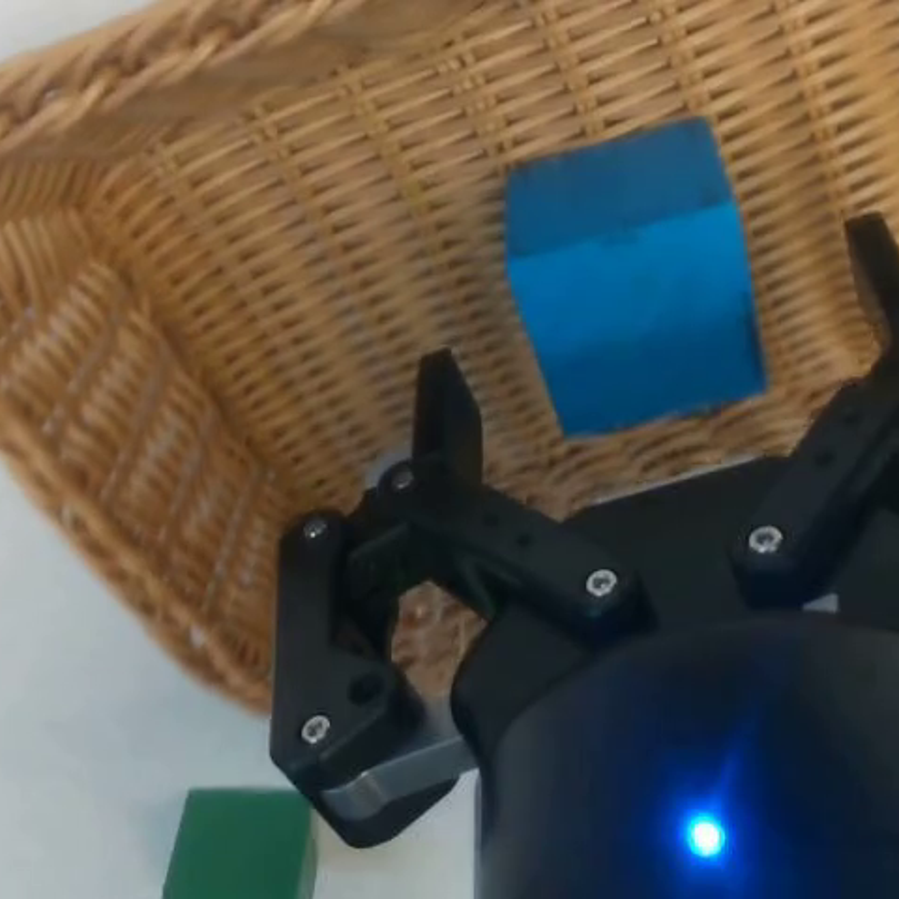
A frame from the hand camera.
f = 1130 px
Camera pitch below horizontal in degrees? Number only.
53
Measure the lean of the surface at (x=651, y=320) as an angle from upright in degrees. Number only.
87
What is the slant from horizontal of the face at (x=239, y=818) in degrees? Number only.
86
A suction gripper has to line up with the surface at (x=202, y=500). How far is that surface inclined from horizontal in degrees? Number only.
70
